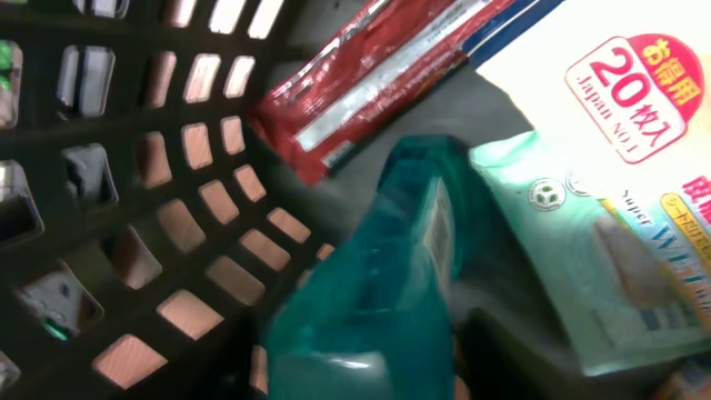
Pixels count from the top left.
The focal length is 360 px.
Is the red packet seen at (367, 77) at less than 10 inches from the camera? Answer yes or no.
Yes

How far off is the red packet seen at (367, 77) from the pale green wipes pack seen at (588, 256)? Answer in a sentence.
The vector from the pale green wipes pack seen at (588, 256) to the red packet seen at (367, 77) has a length of 4.7 inches.

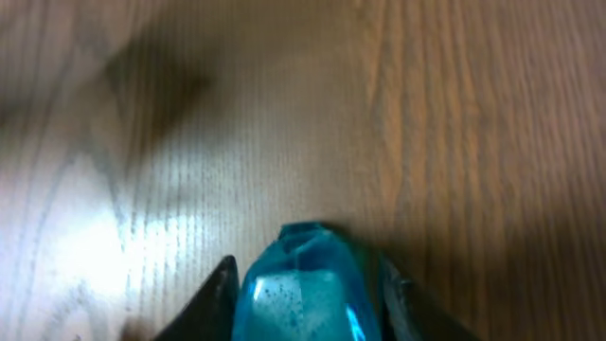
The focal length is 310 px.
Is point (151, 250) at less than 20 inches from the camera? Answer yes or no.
Yes

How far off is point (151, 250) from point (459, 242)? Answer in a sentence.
The vector from point (459, 242) to point (151, 250) has a length of 8.0 inches.

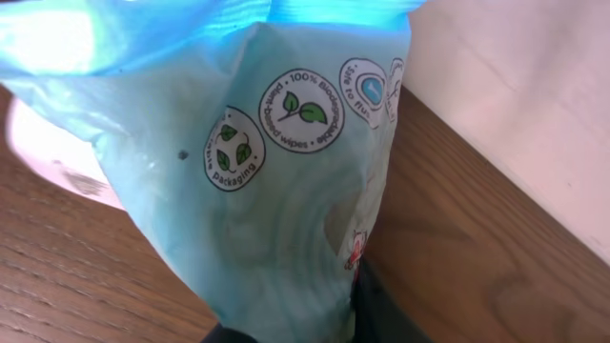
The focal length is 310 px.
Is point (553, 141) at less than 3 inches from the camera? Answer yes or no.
No

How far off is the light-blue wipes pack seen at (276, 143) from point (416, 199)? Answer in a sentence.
The vector from point (416, 199) to the light-blue wipes pack seen at (276, 143) has a length of 6.2 inches.

